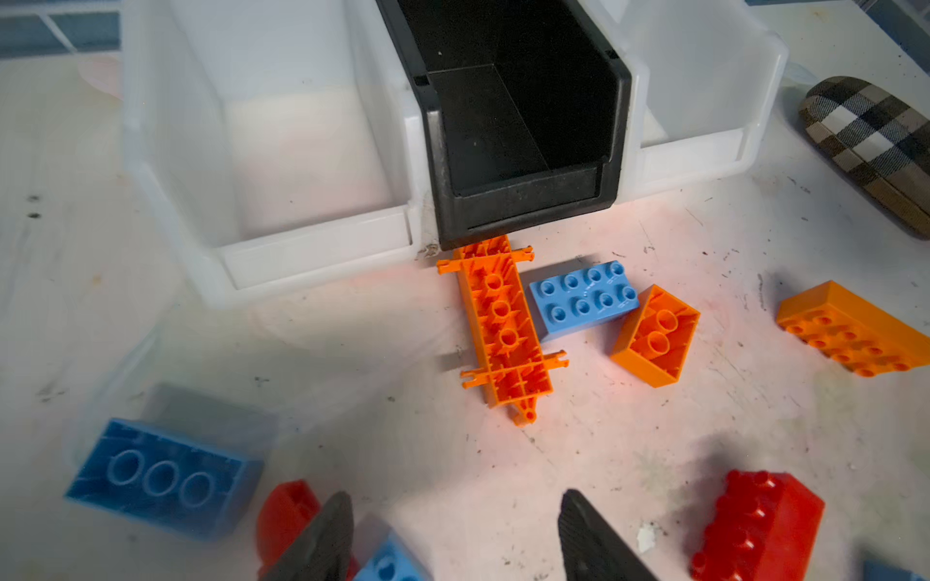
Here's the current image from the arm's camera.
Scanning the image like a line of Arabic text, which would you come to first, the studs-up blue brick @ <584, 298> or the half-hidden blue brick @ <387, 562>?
the studs-up blue brick
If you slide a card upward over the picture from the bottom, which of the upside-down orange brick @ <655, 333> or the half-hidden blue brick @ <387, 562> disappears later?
the upside-down orange brick
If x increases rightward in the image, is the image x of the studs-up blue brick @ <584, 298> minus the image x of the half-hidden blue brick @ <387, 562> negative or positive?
positive
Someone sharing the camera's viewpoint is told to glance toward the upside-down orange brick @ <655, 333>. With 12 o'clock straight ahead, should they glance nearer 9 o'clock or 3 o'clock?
3 o'clock
